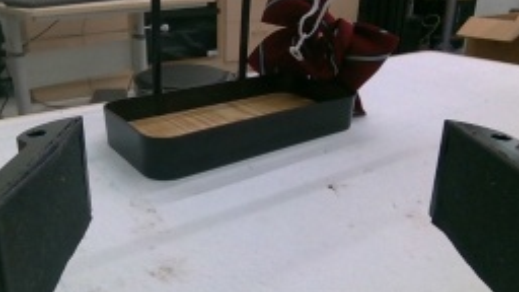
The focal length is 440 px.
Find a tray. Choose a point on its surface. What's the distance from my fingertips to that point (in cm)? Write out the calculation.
Where the fingertips would meet: at (254, 150), depth ≈ 11.4 cm
Tray: at (290, 114), depth ≈ 33.2 cm
Forward = object depth − fingertip depth = 33.2 − 11.4 = 21.8 cm
Right of the fingertips ≈ 4.6 cm
Down from the fingertips ≈ -1.3 cm
Distance = √(forward² + right² + down²) = √(21.8² + 4.6² + (-1.3)²) = 22.3 cm
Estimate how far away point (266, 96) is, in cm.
43.5
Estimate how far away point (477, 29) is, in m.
2.140
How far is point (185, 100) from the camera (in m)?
0.389
